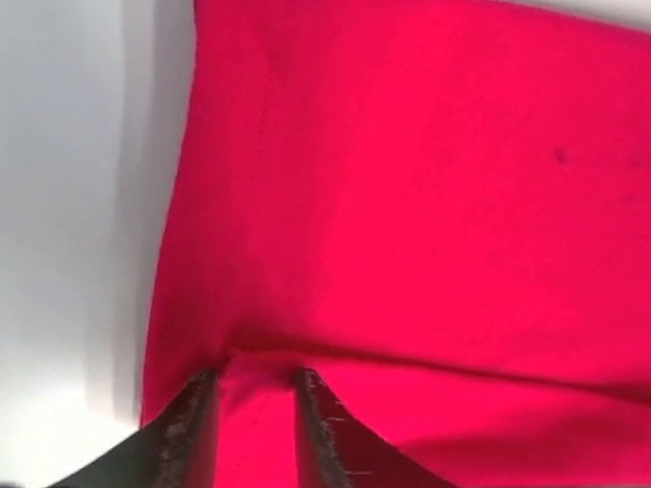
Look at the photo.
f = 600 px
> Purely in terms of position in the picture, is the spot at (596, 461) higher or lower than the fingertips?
The spot at (596, 461) is lower in the picture.
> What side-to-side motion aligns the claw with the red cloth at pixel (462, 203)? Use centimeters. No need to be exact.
Estimate: 5 centimeters to the right.
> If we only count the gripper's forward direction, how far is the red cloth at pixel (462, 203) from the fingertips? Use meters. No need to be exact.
0.03 meters forward.
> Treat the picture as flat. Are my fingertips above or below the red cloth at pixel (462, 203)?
The fingertips appear below the red cloth at pixel (462, 203) in the picture.
